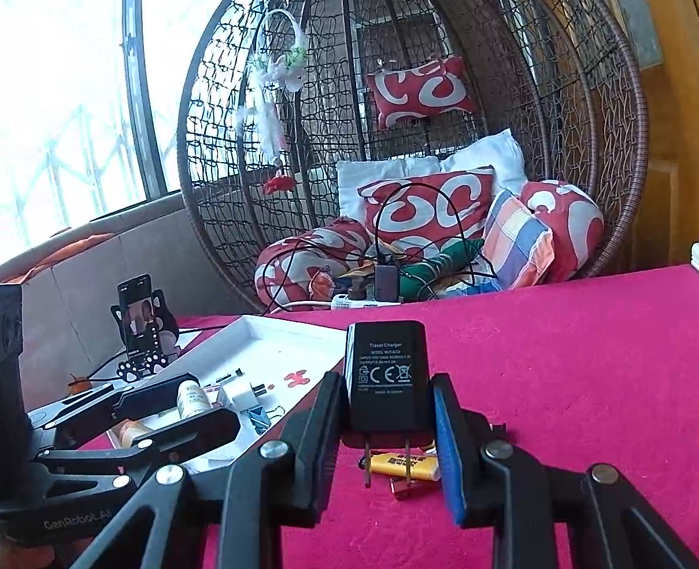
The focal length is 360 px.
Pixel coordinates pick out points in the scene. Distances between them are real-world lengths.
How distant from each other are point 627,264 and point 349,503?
0.878 m

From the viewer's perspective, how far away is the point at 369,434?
0.318 feet

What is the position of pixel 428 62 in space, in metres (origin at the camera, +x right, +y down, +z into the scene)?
(0.227, -0.689, 0.927)

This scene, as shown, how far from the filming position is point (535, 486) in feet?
0.191

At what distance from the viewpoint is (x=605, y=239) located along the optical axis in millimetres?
470

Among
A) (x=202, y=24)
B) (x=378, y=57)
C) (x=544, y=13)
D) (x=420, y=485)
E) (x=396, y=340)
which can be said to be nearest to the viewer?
(x=396, y=340)

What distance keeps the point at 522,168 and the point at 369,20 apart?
2.111 ft

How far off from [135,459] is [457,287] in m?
0.614

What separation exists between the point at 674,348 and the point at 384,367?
38.1 centimetres

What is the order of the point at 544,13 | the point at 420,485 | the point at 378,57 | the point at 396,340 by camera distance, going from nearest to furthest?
1. the point at 396,340
2. the point at 420,485
3. the point at 544,13
4. the point at 378,57

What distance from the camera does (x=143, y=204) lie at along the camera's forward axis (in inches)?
31.04

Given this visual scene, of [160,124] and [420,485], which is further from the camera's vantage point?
[160,124]

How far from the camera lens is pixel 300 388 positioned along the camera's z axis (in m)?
0.428

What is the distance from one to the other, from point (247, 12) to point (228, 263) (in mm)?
637

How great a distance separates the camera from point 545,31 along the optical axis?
2.291 feet

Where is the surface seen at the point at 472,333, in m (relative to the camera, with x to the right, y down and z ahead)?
(0.159, 0.064, 0.440)

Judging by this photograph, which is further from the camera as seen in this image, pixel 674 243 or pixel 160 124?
pixel 160 124

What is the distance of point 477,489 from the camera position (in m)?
0.065

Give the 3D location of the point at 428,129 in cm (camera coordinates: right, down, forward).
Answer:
(25.0, -51.3, 107.5)

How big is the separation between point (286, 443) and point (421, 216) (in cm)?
90.2

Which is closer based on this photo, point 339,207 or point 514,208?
point 514,208

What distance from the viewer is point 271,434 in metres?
0.310

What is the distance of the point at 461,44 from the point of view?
84.0 cm
